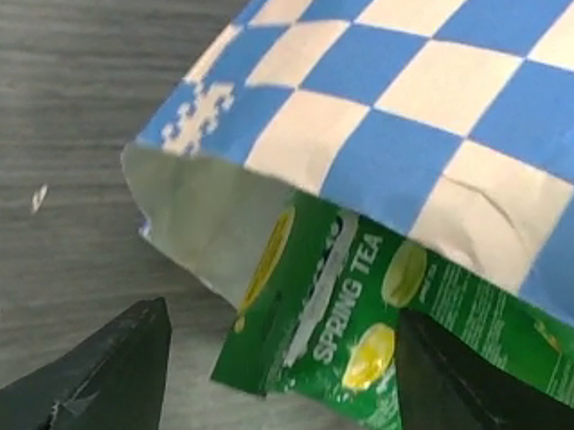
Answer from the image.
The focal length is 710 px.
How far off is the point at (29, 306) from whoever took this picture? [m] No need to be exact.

0.16 m

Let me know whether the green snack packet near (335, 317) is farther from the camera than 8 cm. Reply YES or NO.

YES

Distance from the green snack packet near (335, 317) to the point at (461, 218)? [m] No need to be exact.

0.10 m

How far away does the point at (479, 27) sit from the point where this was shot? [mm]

87 mm

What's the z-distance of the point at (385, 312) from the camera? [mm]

173 mm

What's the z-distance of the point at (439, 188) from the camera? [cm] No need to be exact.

8 cm

